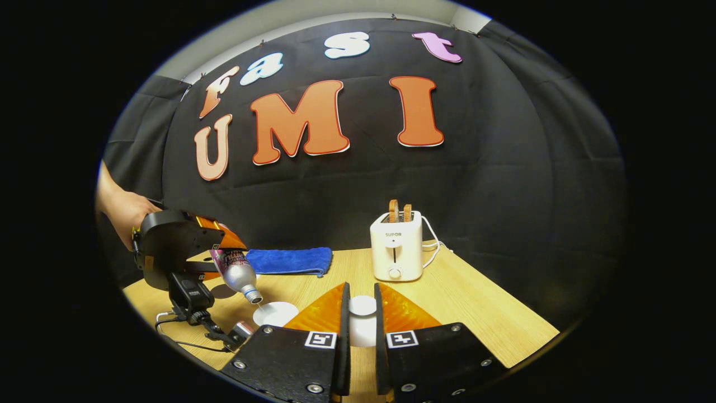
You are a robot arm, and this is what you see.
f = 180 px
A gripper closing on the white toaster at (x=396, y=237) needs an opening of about 115 millimetres.
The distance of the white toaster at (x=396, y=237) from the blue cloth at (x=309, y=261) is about 311 millimetres.
